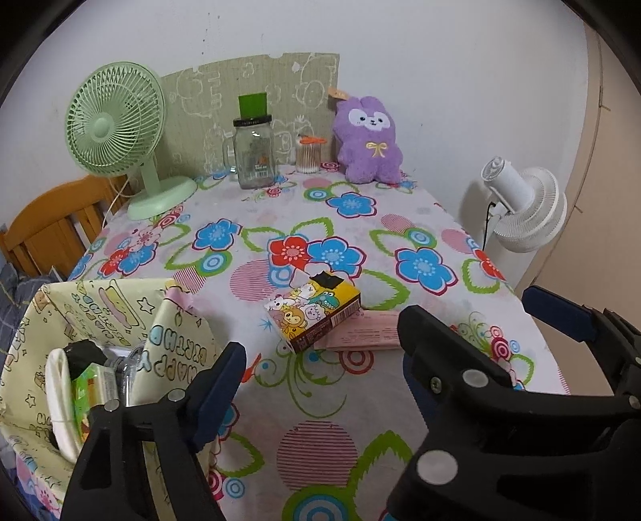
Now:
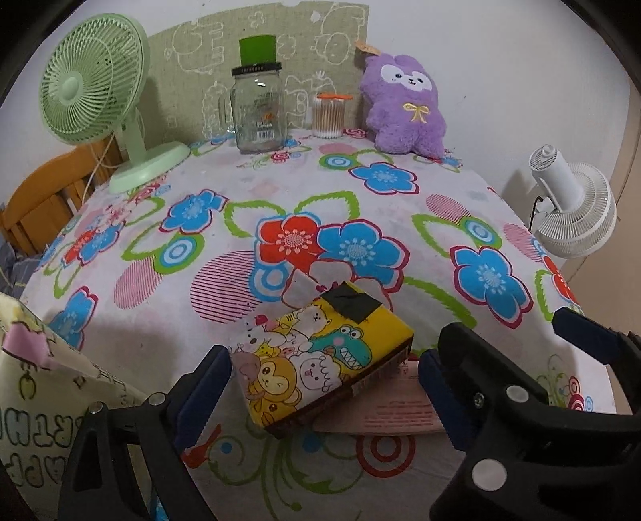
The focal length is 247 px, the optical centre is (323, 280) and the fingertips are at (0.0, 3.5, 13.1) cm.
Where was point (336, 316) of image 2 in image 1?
[320, 287]
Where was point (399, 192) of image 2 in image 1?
[361, 215]
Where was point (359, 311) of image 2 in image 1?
[332, 284]
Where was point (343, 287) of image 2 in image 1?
[323, 273]
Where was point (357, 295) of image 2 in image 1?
[331, 277]
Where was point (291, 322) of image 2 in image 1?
[297, 293]
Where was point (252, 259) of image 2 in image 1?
[267, 264]
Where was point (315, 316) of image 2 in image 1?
[309, 289]
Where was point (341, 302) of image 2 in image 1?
[322, 281]
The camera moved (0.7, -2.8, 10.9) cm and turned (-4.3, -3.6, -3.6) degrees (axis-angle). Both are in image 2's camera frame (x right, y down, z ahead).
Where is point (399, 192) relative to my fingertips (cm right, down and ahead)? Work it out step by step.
In image 1: (361, 215)
Lens distortion: too large to triangulate
Depth ≈ 24.3 cm
Right of the camera ≈ 8.2 cm
Down from the camera ≈ -9.4 cm
Offset = (right, down, depth) − fingertips = (8.2, -9.4, 24.3) − (0.0, 3.5, 13.1) = (8.2, -12.9, 11.2) cm
Between the fingers? no
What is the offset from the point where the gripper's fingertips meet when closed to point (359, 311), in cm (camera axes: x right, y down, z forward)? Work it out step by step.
In image 1: (332, 284)
Lens distortion: small
With the camera's turn undone = (332, 284) rotated by (4.3, 3.6, 3.6) degrees = (348, 266)
Parallax in y = 266 − 311 = -45 px
Pixels from centre = 266 − 280 = -14 px
Depth = (focal length × move down − pixels from centre × move ahead) ÷ parallax = (247 × (-2.8) − (-14) × 10.9) ÷ (-45) = (-691.6 − (-152.6)) ÷ (-45) = -539 ÷ (-45) = 12.0 cm
Right of the camera = (x − centre x) × depth ÷ focal length = (359 − 323) × 12.0 ÷ 247 = 1.7 cm
Down from the camera = (y − centre y) × depth ÷ focal length = (311 − 280) × 12.0 ÷ 247 = 1.5 cm
Offset = (right, down, depth) − fingertips = (1.7, 1.5, 12.0) − (0.0, 3.5, 13.1) = (1.7, -2.0, -1.1) cm
Between the fingers? no
